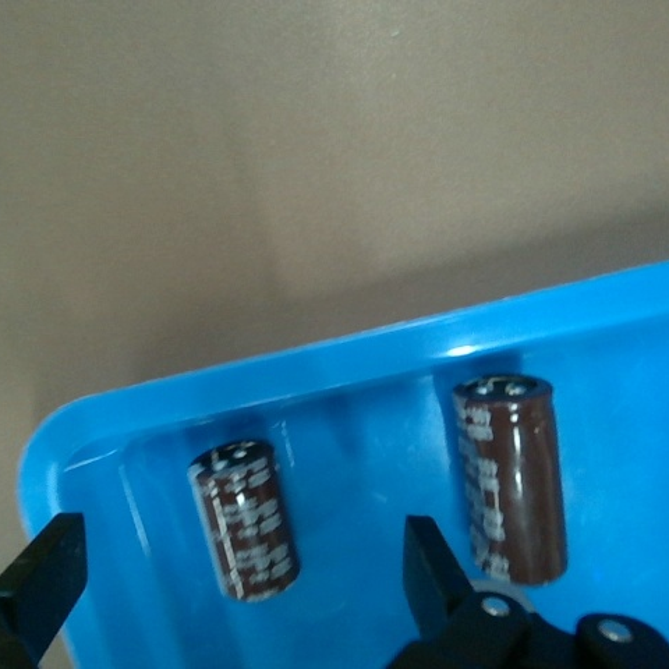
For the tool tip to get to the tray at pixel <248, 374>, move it 0.1 cm to the right, 5.2 cm up and 0.2 cm forward.
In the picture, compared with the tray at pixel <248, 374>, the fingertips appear lower.
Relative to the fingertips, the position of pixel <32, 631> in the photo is lower.
